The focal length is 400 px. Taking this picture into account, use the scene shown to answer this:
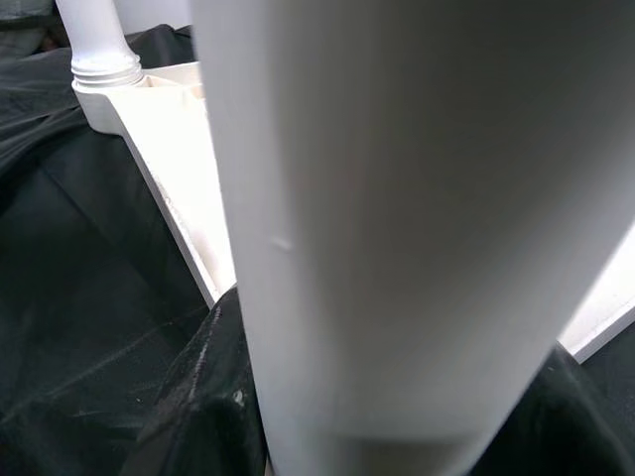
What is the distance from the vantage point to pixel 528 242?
0.049 meters

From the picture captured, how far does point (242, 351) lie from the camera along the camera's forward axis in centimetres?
6.4

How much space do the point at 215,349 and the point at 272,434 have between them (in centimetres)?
1.7

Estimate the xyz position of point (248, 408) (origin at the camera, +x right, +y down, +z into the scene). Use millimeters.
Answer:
(-10, 26, 59)

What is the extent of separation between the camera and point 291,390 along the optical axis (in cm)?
5.7

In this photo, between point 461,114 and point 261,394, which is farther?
point 261,394

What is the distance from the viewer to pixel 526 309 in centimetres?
5.5

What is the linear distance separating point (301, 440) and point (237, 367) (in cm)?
1.5

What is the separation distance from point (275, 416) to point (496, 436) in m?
0.034

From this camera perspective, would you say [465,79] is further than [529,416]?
No

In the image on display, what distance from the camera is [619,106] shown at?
42mm

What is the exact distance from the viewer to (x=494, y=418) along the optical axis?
61mm

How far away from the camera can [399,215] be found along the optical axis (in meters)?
0.047

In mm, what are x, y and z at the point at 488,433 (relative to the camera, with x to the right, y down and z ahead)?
(26, 31, 61)

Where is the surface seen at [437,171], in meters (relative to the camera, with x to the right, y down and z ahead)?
(0.013, -0.007, 0.044)

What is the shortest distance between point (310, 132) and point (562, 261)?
0.120ft

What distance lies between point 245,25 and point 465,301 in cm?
4.2

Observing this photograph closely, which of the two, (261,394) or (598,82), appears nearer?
(598,82)

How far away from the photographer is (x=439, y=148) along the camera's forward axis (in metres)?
0.043

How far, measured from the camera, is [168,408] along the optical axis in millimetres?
57
